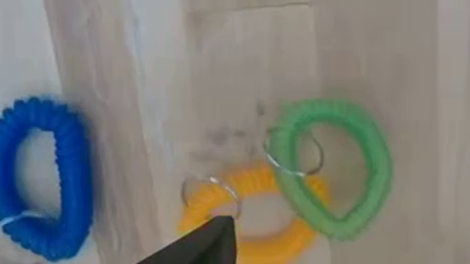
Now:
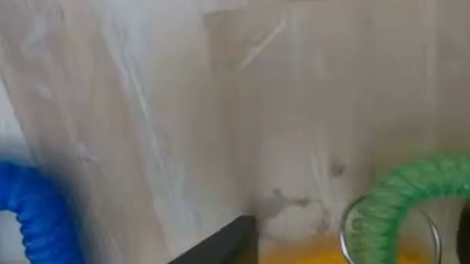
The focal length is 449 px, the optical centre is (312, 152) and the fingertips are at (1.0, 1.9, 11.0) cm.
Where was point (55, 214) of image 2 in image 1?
[77, 138]
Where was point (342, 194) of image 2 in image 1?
[263, 125]
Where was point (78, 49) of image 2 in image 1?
[106, 31]
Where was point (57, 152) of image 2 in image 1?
[82, 97]
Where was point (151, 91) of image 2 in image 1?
[149, 60]
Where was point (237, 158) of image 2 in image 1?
[199, 104]
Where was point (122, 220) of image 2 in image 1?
[120, 144]
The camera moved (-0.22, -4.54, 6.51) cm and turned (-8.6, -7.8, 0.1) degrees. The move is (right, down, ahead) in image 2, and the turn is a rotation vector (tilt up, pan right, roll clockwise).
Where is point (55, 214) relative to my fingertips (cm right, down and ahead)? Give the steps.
Same point in image 1: (77, 138)
Lens distortion: small
Corrected for the turn = (77, 138) rotated by (8.6, 7.8, -0.1) degrees = (147, 73)
Parallax in y = 73 - 214 = -141 px
Pixels from centre = 73 - 152 = -79 px
Depth = (focal length * move down - pixels from centre * move ahead) / parallax = (449 * (-4.54) - (-79) * 6.51) / (-141) = (-2038.46 - (-514.29)) / (-141) = -1524.17 / (-141) = 10.8 cm
Right of the camera = (x - centre x) * depth / focal length = (55 - 312) * 10.8 / 449 = -6.2 cm
Down from the camera = (y - centre y) * depth / focal length = (214 - 152) * 10.8 / 449 = 1.5 cm
From the fingertips = (right, down, depth) - fingertips = (-6.2, 1.5, 10.8) - (1.0, 1.9, 11.0) = (-7.2, -0.4, -0.2) cm
Would closing now pinch that exact spot? no
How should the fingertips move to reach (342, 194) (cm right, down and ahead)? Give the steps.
Same point in image 1: (263, 125)
Lens distortion: small
Corrected for the turn = (263, 125) rotated by (8.6, 7.8, -0.1) degrees = (324, 57)
Parallax in y = 57 - 194 = -137 px
Pixels from centre = 57 - 152 = -95 px
Depth = (focal length * move down - pixels from centre * move ahead) / parallax = (449 * (-4.54) - (-95) * 6.51) / (-137) = (-2038.46 - (-618.45)) / (-137) = -1420.01 / (-137) = 10.4 cm
Right of the camera = (x - centre x) * depth / focal length = (342 - 312) * 10.4 / 449 = 0.7 cm
Down from the camera = (y - centre y) * depth / focal length = (194 - 152) * 10.4 / 449 = 1.0 cm
From the fingertips = (right, down, depth) - fingertips = (0.7, 1.0, 10.4) - (1.0, 1.9, 11.0) = (-0.3, -0.9, -0.6) cm
Would closing now pinch that exact spot? maybe
